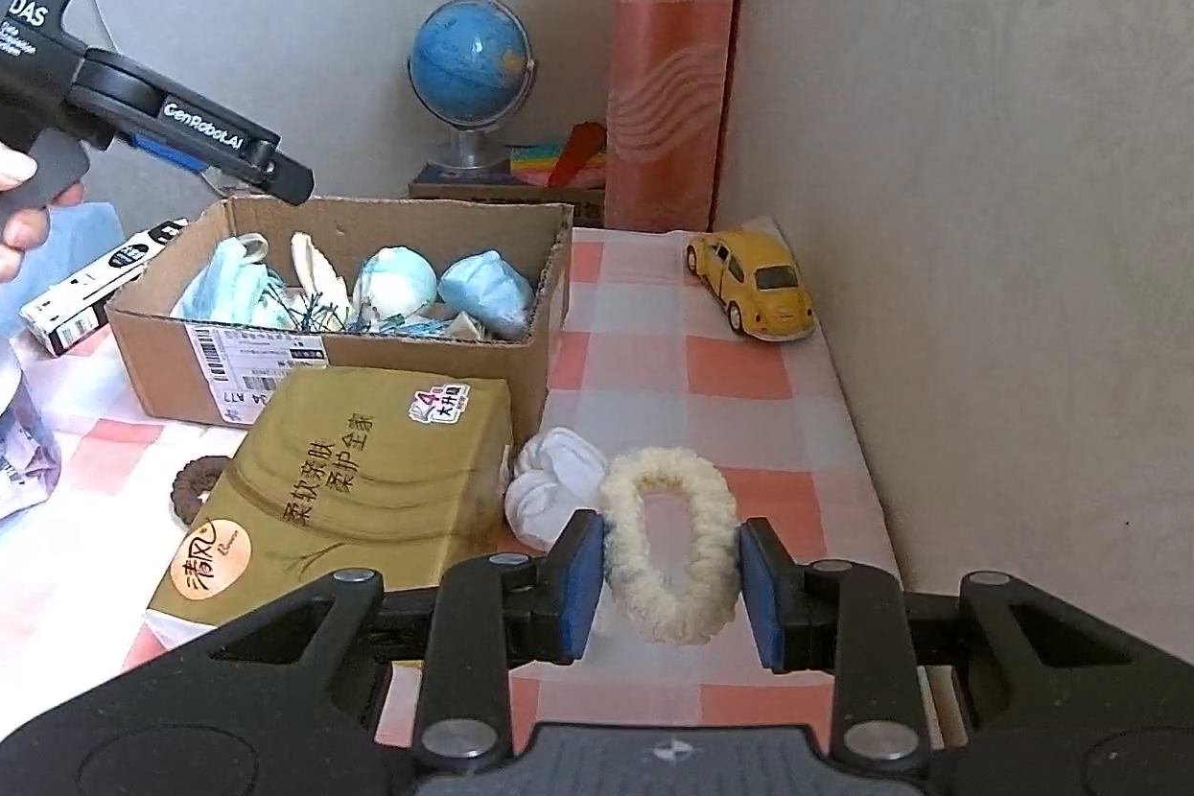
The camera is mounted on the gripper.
Thinking about their actual sizes, which is smaller, the globe or the yellow toy car?
=> The yellow toy car.
Which way does the cardboard box seen at <199, 372> have to go in the picture to reach the globe? Up or down?
=> Up.
If the robot picked up the yellow toy car and carried it over to the globe, would it move up or down in the image?
=> Up.
With respect to the globe, does the cream scrunchie appear down or up in the frame?
=> Down.
The cream scrunchie doesn't move, so does the yellow toy car have to travel farther from the camera or closer to the camera to get to it?
=> Closer.
The cream scrunchie is where the globe needs to go. Does it have to move closer to the camera or farther from the camera?
=> Closer.
To reach the cream scrunchie, which way would the cardboard box seen at <199, 372> need to slide across the image, right or left?
=> Right.
In the frame, is the cream scrunchie to the right or to the left of the globe?
=> Right.
